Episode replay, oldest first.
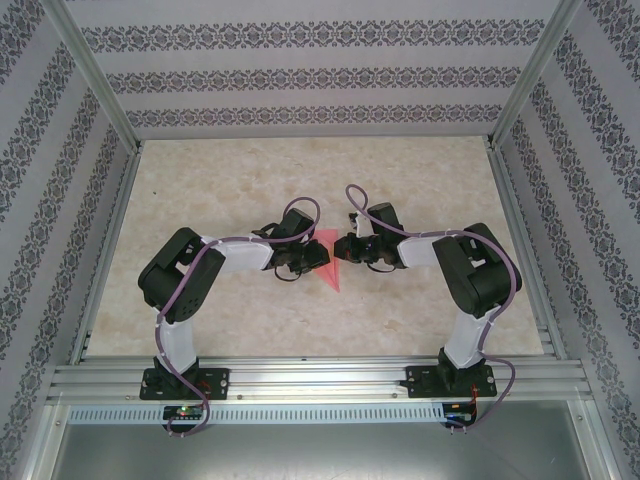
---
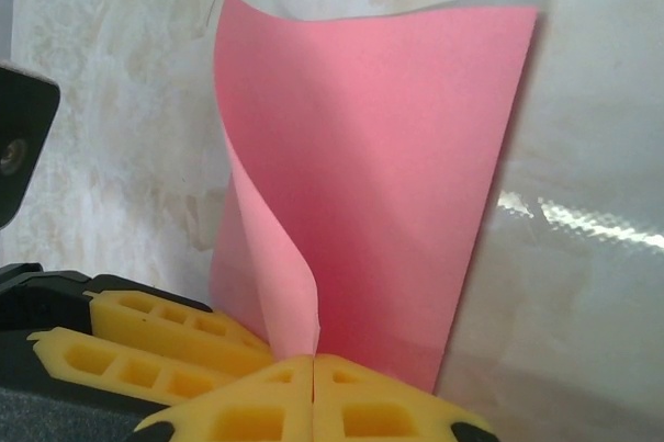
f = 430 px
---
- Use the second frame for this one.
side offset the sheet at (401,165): right: 0.8 in
